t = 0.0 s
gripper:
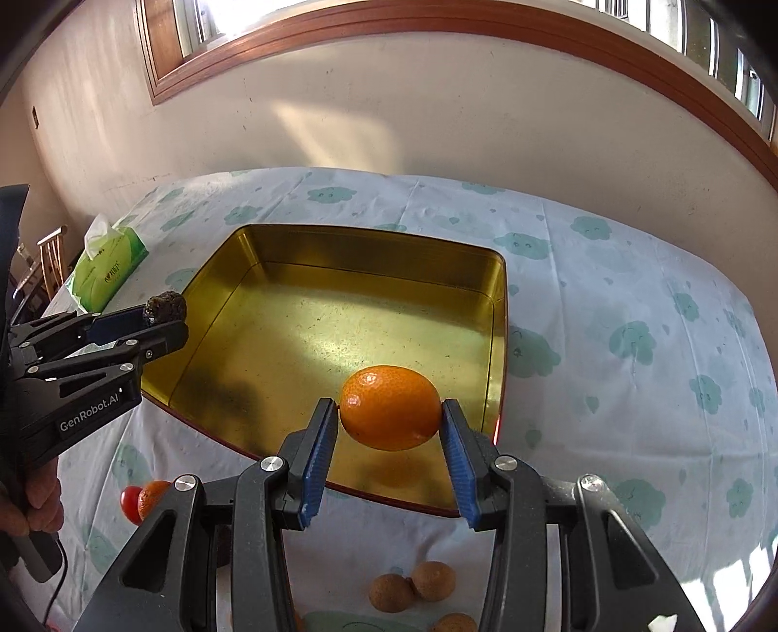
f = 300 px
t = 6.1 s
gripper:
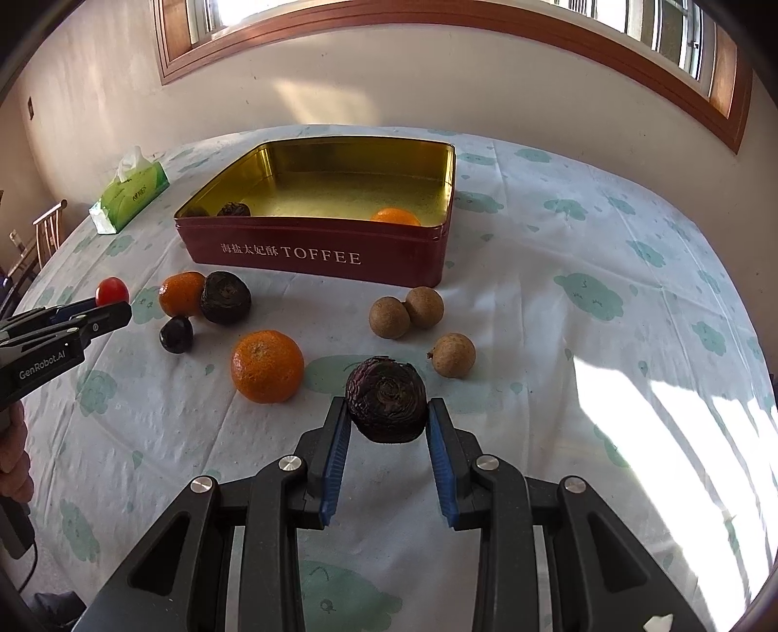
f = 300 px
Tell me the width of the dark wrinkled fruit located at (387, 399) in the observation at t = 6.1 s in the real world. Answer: It measures about 3.0 centimetres.
